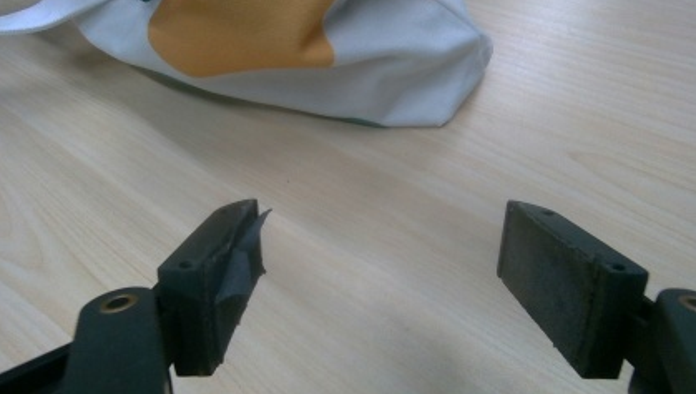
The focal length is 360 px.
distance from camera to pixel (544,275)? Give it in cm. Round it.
8
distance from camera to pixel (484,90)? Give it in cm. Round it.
22
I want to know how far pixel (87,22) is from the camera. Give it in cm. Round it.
20
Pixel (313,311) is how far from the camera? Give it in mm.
145
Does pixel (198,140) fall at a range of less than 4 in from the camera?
No.
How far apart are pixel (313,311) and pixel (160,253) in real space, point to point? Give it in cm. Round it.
8
